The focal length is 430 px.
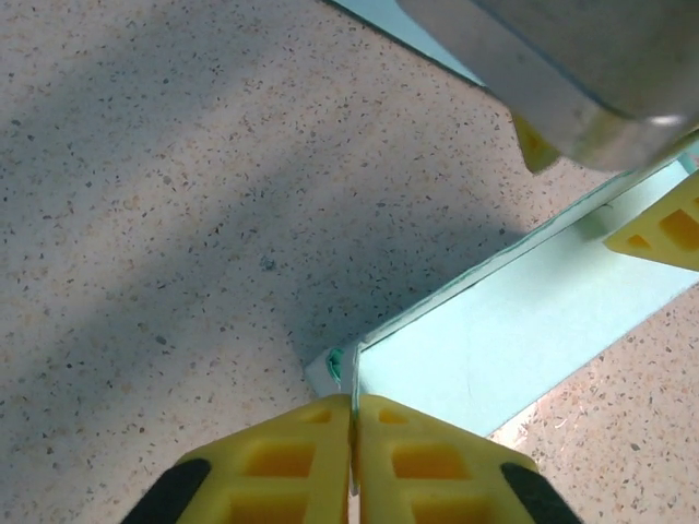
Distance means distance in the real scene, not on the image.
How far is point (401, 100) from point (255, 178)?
0.10 meters

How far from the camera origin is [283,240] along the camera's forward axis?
0.23 meters

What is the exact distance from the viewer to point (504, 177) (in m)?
0.26

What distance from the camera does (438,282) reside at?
237 millimetres

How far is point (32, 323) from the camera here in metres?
0.20

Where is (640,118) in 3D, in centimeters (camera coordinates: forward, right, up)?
(3.6, 2.5, 1.2)

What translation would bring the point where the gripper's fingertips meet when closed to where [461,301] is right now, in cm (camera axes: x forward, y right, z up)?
(3.1, 3.1, 2.2)

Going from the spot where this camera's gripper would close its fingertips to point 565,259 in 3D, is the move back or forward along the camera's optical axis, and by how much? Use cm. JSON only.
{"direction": "forward", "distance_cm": 4.0}

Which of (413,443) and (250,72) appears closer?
(413,443)

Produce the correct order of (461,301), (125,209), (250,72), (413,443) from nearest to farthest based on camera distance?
(413,443)
(461,301)
(125,209)
(250,72)

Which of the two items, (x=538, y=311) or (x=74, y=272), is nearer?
(x=538, y=311)

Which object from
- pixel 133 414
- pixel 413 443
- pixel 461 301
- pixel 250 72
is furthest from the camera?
pixel 250 72

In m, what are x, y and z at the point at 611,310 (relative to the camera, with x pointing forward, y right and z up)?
(0.132, 0.082, -0.015)

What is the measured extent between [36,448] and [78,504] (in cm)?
3.1

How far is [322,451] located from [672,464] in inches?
10.05

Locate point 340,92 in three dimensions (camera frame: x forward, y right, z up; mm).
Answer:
(261, -6, 104)

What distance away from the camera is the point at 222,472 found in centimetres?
6.1

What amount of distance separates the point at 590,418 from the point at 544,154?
6.64 inches

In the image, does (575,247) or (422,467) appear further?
(575,247)

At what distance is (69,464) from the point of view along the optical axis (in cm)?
18.7

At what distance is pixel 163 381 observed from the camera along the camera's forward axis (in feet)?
0.66

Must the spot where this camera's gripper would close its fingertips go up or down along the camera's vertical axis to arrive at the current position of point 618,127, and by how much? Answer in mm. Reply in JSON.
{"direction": "up", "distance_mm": 47}

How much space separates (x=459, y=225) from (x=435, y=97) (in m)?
0.09

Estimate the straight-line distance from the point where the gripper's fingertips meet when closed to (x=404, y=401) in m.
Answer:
0.03

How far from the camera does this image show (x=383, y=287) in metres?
0.23

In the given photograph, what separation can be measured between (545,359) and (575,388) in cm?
13.4

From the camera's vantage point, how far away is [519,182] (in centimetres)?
26.4
